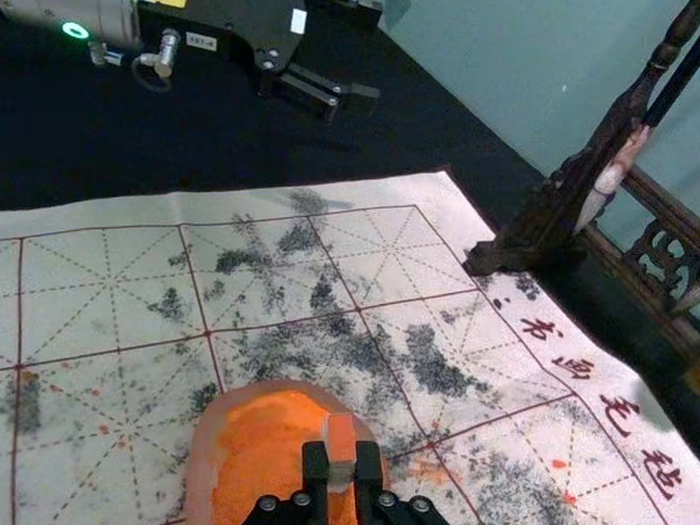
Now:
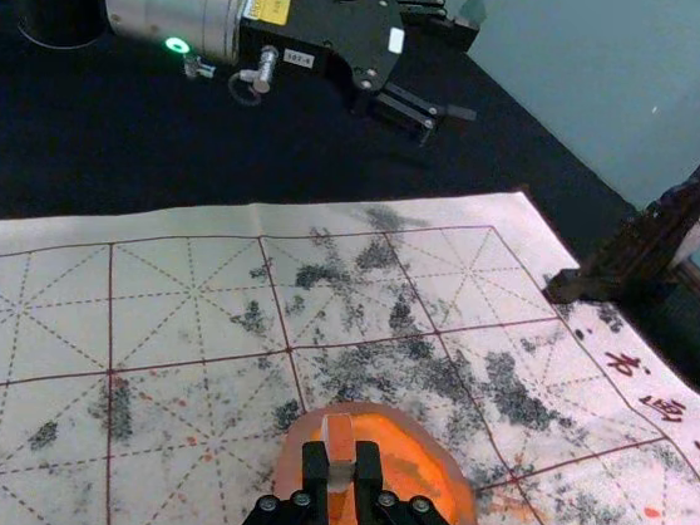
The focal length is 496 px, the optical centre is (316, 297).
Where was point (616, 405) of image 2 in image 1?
[530, 367]
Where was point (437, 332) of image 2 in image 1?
[358, 309]
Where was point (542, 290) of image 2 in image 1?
[462, 264]
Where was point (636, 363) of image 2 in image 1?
[550, 327]
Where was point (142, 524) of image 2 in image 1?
[50, 516]
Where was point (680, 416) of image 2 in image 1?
[588, 373]
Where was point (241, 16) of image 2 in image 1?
[138, 0]
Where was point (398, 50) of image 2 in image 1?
[300, 31]
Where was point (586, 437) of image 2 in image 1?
[500, 399]
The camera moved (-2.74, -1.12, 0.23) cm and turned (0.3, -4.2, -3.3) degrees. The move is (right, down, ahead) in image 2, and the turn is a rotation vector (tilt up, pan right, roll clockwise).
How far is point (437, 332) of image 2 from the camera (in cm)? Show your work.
Match in image 1: (358, 309)
Lens distortion: small
Corrected for the turn = (358, 309) rotated by (-0.3, 4.2, 3.3) degrees = (394, 315)
Shift in x = 394 − 437 = -43 px
Pixels from centre = 394 − 316 = 78 px
Depth = (focal length × move right − pixels from centre × move ahead) ÷ shift = (496 × (-2.74) − 78 × 0.23) ÷ (-43) = (-1359.04 − 17.94) ÷ (-43) = -1376.98 ÷ (-43) = 32.0 cm
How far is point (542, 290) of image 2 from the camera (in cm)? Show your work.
Match in image 1: (462, 264)
Lens distortion: small
Corrected for the turn = (462, 264) rotated by (-0.3, 4.2, 3.3) degrees = (504, 276)
Shift in x = 504 − 542 = -38 px
Pixels from centre = 504 − 316 = 188 px
Depth = (focal length × move right − pixels from centre × move ahead) ÷ shift = (496 × (-2.74) − 188 × 0.23) ÷ (-38) = (-1359.04 − 43.24) ÷ (-38) = -1402.28 ÷ (-38) = 36.9 cm
